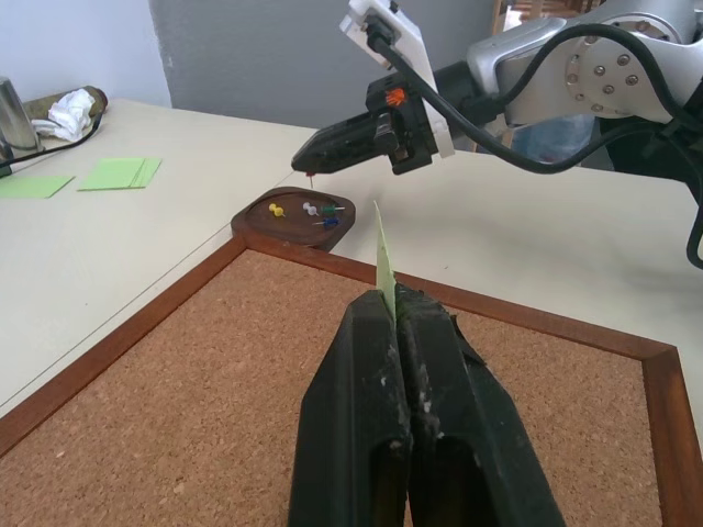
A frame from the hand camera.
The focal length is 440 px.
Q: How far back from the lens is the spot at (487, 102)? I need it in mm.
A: 265 millimeters
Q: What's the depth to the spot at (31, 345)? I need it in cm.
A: 25.6 centimeters
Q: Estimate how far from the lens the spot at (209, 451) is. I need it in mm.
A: 188 millimeters
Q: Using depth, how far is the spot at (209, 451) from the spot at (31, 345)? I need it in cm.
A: 15.1 centimeters
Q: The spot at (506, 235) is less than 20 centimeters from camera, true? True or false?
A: False
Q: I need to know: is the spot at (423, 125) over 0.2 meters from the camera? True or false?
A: True
